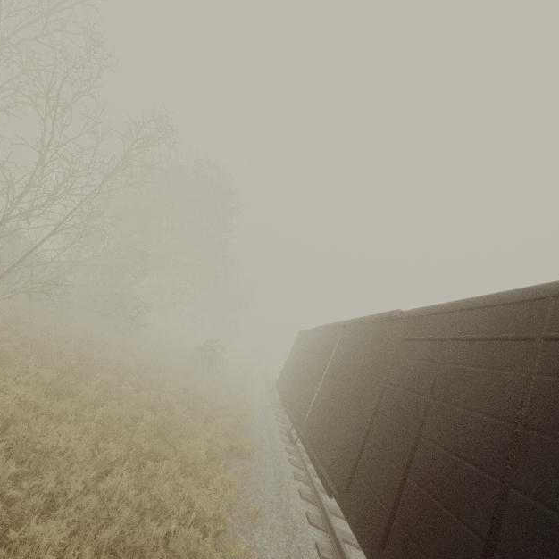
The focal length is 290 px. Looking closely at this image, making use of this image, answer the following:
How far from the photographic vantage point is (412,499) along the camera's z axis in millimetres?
3392

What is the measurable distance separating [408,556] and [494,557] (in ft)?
3.65

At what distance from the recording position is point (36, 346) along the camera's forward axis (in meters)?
9.01

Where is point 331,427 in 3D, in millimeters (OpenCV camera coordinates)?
(1194, 3393, 6523)

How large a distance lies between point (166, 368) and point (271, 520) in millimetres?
12014

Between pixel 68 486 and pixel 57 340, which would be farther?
pixel 57 340

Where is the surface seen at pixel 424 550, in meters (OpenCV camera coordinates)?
(1.50, 2.81, 2.94)

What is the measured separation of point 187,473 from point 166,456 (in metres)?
0.67

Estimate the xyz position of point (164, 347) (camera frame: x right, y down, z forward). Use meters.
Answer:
(-8.24, 4.94, 20.47)

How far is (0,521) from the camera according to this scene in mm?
3724

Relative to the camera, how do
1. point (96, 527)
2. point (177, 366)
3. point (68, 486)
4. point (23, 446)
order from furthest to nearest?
point (177, 366) > point (23, 446) > point (68, 486) > point (96, 527)

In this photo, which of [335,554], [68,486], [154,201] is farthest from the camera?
[154,201]

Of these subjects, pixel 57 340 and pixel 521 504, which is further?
pixel 57 340

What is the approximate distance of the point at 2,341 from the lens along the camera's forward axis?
8.52 metres

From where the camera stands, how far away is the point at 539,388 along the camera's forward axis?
8.58 feet

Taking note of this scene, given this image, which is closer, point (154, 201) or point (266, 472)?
point (266, 472)

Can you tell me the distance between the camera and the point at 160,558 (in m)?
4.28

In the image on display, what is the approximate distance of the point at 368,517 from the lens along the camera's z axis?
13.1ft

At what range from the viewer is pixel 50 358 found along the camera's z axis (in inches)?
345

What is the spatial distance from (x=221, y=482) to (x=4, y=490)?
3.75m

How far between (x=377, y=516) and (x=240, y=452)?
6.24m

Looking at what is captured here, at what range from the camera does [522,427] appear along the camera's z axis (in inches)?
102
